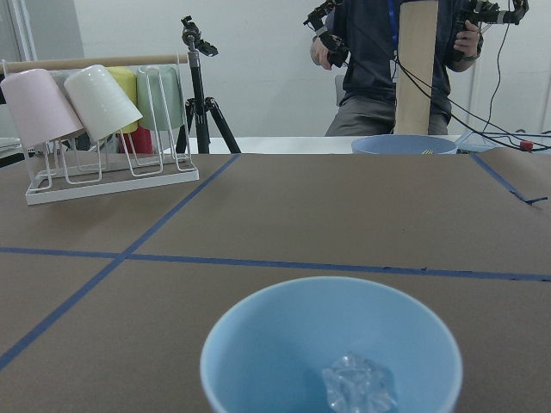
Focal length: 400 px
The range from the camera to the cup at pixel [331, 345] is 20.3cm.
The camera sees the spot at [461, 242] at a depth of 37.1cm.
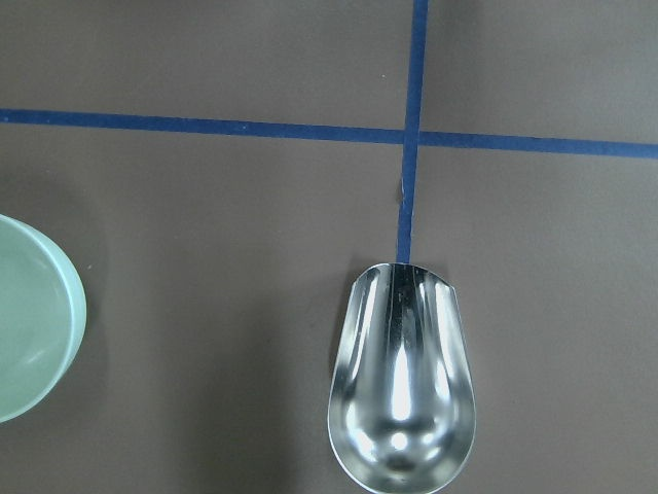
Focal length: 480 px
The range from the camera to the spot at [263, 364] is 34.2cm.
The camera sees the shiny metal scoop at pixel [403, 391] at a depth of 31.7cm.
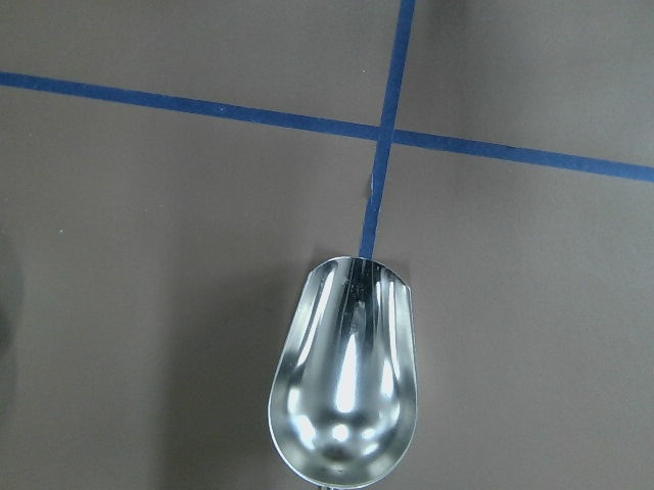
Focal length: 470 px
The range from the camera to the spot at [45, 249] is 34.8cm.
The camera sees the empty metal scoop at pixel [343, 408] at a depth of 31.6cm.
